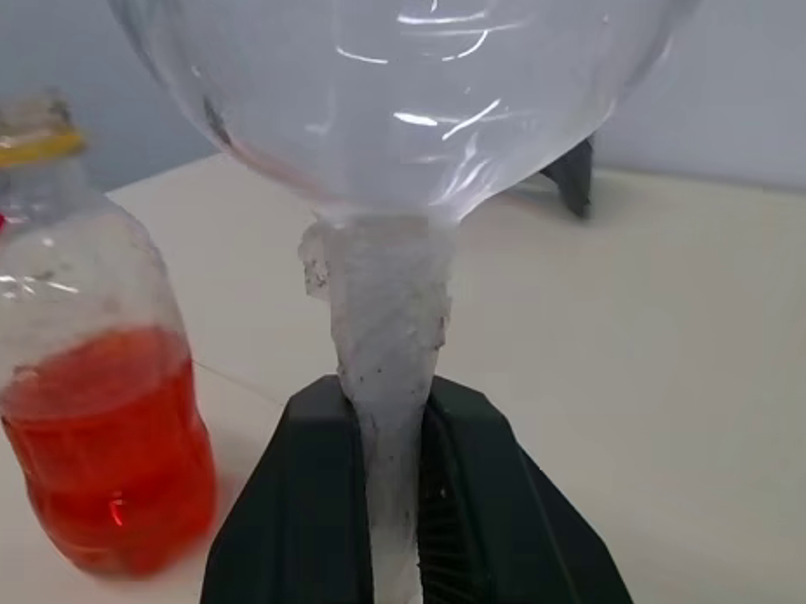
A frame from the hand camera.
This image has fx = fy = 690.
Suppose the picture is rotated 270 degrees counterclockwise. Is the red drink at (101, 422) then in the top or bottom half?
Top
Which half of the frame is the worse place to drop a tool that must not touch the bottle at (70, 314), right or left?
Left
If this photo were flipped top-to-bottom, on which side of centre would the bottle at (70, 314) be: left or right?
Left
